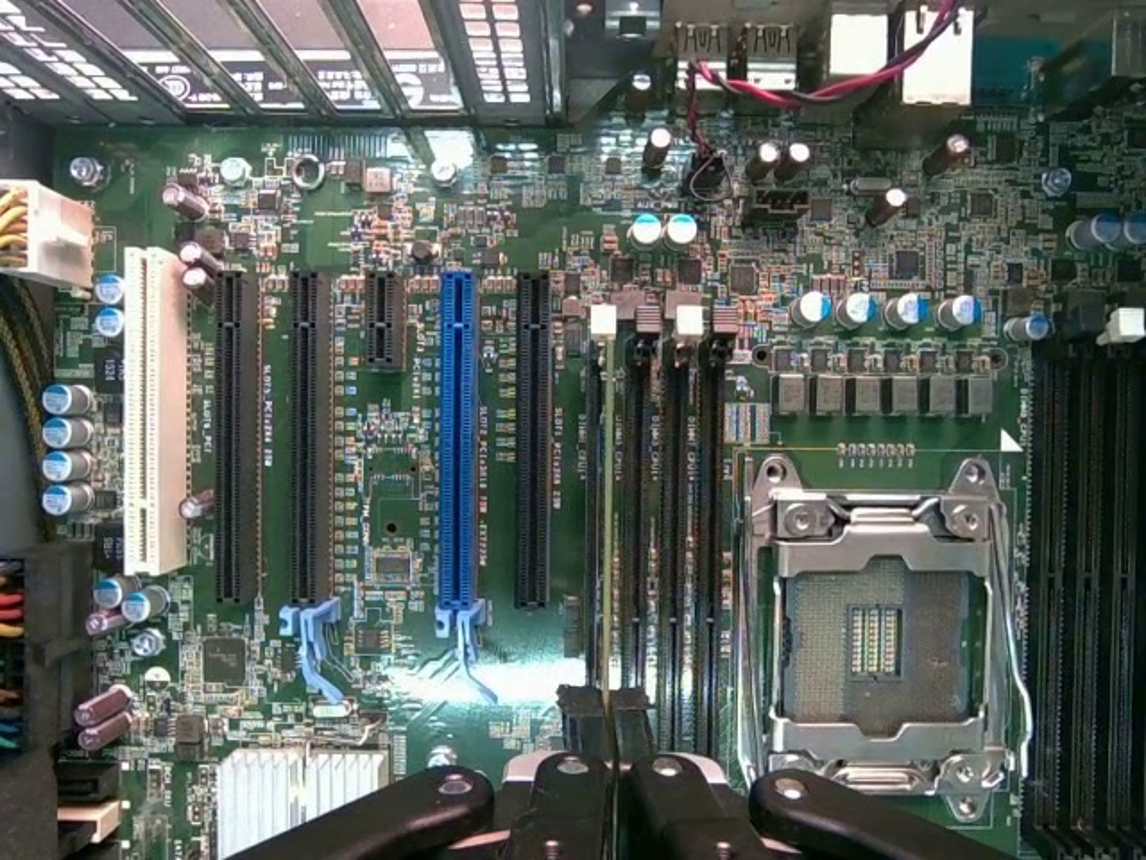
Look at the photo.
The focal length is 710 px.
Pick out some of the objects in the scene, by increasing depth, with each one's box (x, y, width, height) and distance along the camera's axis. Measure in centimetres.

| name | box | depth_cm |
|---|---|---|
| white expansion slot | [124, 247, 64, 330] | 18.4 |
| cylindrical capacitor | [641, 127, 32, 45] | 18.5 |
| cylindrical capacitor | [922, 134, 49, 43] | 18.5 |
| cylindrical capacitor | [745, 142, 38, 41] | 18.6 |
| cylindrical capacitor | [664, 213, 34, 40] | 18.9 |
| cylindrical capacitor | [161, 183, 49, 37] | 18.9 |
| cylindrical capacitor | [41, 383, 54, 33] | 19.0 |
| cylindrical capacitor | [41, 417, 54, 33] | 19.0 |
| cylindrical capacitor | [41, 450, 54, 34] | 19.1 |
| cylindrical capacitor | [834, 292, 42, 38] | 19.1 |
| cylindrical capacitor | [885, 292, 41, 39] | 19.1 |
| cylindrical capacitor | [79, 711, 55, 41] | 19.1 |
| cylindrical capacitor | [93, 573, 48, 36] | 19.1 |
| cylindrical capacitor | [790, 290, 41, 38] | 19.1 |
| cylindrical capacitor | [122, 586, 48, 38] | 19.1 |
| black expansion slot | [213, 272, 50, 332] | 19.2 |
| cylindrical capacitor | [1067, 213, 56, 38] | 19.3 |
| black expansion slot | [288, 271, 45, 333] | 19.4 |
| black expansion slot | [514, 272, 39, 335] | 19.5 |
| cylindrical capacitor | [73, 684, 60, 43] | 19.5 |

